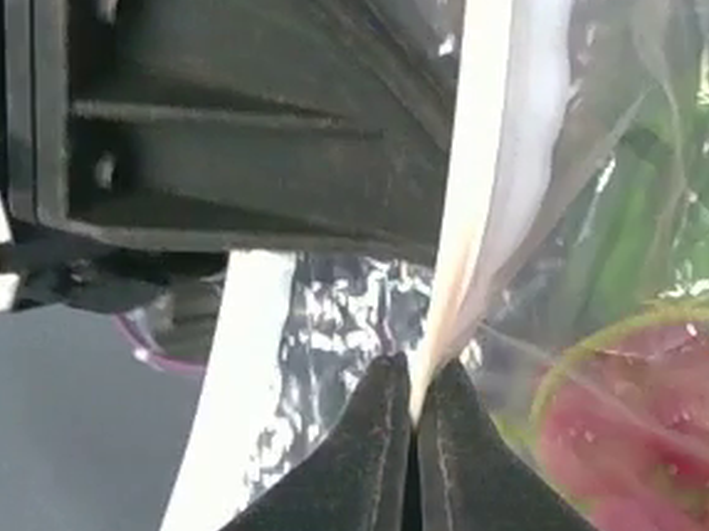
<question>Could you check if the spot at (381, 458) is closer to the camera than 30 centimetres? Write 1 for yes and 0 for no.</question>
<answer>1</answer>
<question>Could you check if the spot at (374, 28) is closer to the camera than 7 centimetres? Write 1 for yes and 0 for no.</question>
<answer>0</answer>
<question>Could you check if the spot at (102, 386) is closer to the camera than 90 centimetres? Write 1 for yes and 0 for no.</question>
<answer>1</answer>
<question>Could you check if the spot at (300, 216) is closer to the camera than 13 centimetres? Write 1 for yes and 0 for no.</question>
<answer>0</answer>
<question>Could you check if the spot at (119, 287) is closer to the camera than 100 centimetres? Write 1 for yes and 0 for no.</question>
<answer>1</answer>
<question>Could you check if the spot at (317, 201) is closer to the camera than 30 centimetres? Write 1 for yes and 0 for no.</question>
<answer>1</answer>
